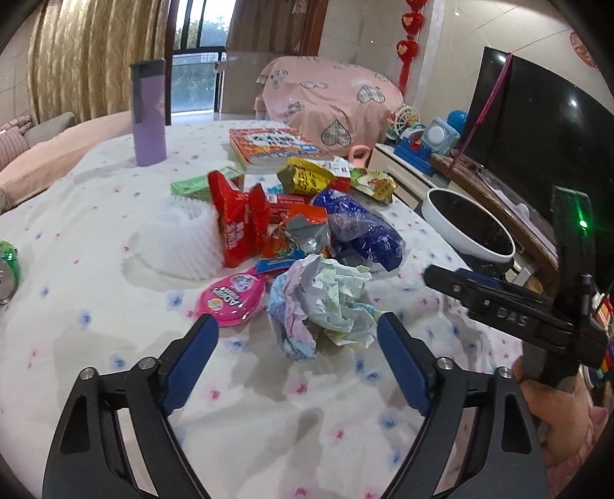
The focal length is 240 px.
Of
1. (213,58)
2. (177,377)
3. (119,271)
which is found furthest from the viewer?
(213,58)

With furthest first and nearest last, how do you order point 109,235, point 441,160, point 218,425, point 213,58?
point 213,58
point 441,160
point 109,235
point 218,425

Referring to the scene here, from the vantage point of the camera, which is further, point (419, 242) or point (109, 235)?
point (419, 242)

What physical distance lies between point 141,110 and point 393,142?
156.3cm

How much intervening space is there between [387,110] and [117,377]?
5.686ft

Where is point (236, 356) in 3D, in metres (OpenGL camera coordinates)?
(-0.041, -0.074, -0.153)

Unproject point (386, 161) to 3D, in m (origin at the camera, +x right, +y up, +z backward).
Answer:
(0.572, 0.567, -1.332)

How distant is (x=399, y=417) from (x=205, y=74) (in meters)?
3.938

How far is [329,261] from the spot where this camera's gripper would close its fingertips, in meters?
0.051

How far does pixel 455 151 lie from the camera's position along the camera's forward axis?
1.042m

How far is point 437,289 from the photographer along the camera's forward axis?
16.4cm

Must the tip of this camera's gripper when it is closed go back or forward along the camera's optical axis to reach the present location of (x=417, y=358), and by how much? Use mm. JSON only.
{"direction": "back", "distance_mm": 57}

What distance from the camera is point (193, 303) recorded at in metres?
0.179

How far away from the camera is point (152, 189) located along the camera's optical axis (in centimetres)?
29.1

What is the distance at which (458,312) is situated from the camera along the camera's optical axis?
0.210 meters

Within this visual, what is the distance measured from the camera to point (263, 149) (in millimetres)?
377

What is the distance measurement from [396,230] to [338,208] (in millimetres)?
140

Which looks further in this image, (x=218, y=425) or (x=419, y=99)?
(x=419, y=99)

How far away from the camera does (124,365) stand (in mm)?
124

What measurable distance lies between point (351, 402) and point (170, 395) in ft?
0.409

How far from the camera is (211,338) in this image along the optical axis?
103mm

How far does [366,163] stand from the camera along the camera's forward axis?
1566 mm

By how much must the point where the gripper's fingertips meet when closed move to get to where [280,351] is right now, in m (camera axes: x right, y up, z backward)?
(-0.010, -0.038, -0.031)

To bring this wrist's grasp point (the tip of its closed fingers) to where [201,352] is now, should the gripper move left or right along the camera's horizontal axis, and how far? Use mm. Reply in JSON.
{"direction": "left", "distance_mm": 40}

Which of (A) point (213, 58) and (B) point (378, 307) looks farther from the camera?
(A) point (213, 58)

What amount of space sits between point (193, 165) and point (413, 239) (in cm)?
36.5

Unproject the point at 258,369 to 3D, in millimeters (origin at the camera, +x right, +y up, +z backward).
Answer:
(-25, -81, -149)
